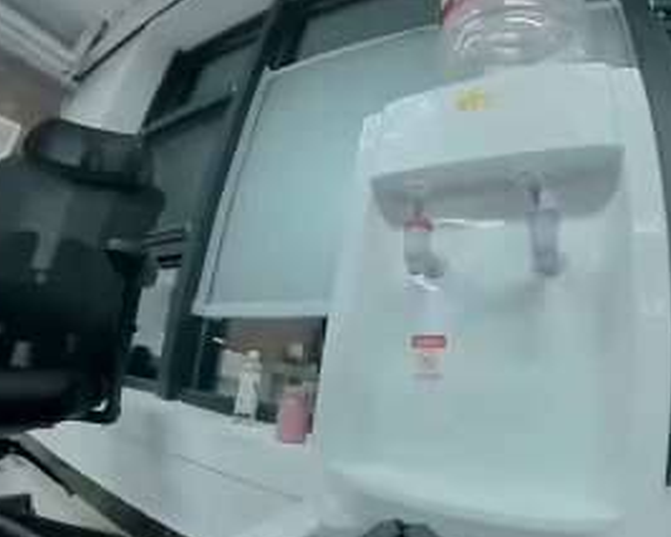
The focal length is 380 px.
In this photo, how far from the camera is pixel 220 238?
5.282ft

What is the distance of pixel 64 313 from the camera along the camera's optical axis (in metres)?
0.887

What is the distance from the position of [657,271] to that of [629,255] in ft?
0.080

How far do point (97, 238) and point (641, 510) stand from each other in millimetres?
1193

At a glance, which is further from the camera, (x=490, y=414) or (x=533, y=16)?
(x=533, y=16)

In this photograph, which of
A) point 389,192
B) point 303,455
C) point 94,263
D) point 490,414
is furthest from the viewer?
point 94,263

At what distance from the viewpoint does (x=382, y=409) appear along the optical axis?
0.330 meters

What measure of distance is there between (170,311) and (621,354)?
59.99 inches

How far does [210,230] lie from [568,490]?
1.589 metres

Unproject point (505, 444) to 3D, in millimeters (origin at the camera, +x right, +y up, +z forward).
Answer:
(131, -136, 255)

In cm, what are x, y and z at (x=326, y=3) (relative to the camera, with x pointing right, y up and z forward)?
(-8.9, 144.1, 195.0)

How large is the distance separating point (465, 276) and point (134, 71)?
265.2 centimetres

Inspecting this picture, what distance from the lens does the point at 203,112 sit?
6.502ft

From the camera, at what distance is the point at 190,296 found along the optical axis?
1501mm

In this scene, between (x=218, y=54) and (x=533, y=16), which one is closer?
(x=533, y=16)

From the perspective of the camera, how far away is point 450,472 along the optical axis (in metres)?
0.272

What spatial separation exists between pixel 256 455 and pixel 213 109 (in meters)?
1.752

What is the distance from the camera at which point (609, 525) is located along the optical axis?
0.168m

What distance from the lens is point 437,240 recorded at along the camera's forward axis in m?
0.362

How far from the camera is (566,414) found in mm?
237

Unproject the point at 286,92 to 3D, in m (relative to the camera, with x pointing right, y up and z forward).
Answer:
(-0.237, 0.810, 1.747)

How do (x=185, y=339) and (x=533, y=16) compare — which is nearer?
(x=533, y=16)

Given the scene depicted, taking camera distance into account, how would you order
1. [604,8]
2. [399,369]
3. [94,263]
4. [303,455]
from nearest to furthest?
1. [399,369]
2. [303,455]
3. [94,263]
4. [604,8]
